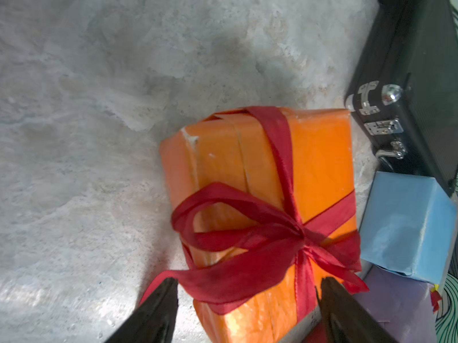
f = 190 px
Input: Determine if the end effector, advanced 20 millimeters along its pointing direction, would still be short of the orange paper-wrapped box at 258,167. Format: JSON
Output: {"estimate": true}
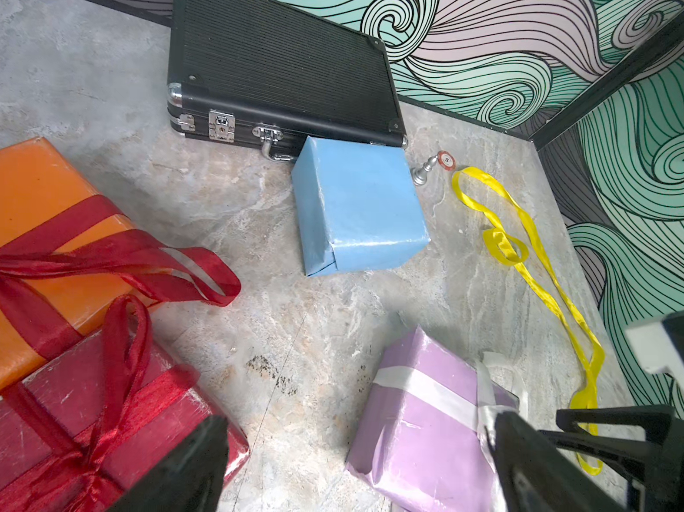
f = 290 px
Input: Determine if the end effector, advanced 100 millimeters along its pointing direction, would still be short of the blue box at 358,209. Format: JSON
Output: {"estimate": true}
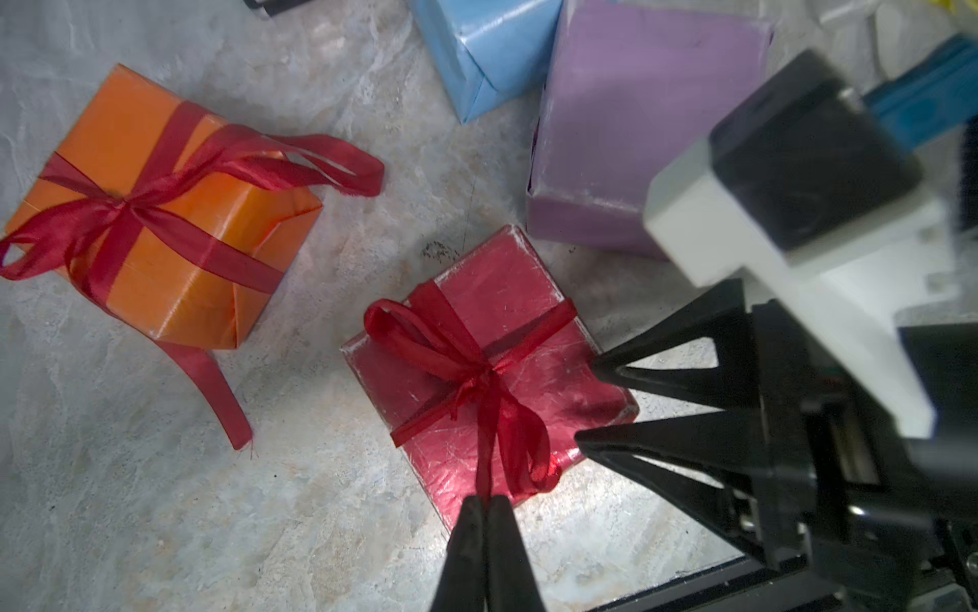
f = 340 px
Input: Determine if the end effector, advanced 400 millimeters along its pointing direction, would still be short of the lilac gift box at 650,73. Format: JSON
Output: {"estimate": false}
